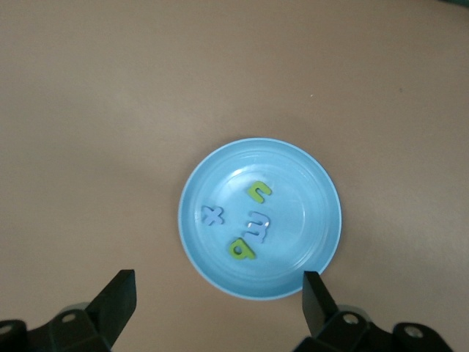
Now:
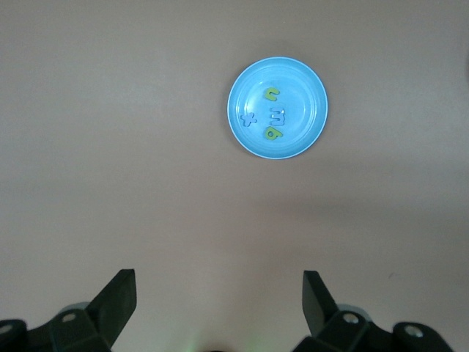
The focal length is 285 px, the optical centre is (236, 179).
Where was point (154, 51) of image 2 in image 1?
[114, 73]
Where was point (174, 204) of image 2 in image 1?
[61, 298]
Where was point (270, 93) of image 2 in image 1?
[257, 190]
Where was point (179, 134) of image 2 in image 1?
[106, 199]
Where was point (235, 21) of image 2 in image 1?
[241, 71]
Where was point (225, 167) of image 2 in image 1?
[155, 272]
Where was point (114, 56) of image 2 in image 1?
[58, 61]
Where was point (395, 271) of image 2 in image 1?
out of view
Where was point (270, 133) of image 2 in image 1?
[237, 248]
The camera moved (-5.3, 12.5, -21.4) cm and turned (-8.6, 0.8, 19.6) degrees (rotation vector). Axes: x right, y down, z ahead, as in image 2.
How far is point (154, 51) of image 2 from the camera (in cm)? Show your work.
Same point in image 1: (114, 73)
Lens distortion: small
Corrected for the turn = (114, 73) rotated by (8.6, -0.8, -19.6) degrees = (64, 74)
Parallax in x = 64 − 154 = -90 px
Pixels from centre = 64 − 236 = -172 px
Depth = (focal length × move right − pixels from centre × move ahead) / parallax = (285 × (-5.3) − (-172) × (-21.4)) / (-90) = (-1510.5 − 3680.8) / (-90) = -5191.3 / (-90) = 57.7 cm
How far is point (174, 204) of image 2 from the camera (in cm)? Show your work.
Same point in image 1: (61, 298)
Lens distortion: small
Corrected for the turn = (61, 298) rotated by (8.6, -0.8, -19.6) degrees = (107, 300)
Parallax in y = 300 − 204 = 96 px
Pixels from centre = 300 − 179 = 121 px
Depth = (focal length × move down − pixels from centre × move ahead) / parallax = (285 × 12.5 − 121 × (-21.4)) / 96 = (3562.5 − (-2589.4)) / 96 = 6151.9 / 96 = 64.1 cm
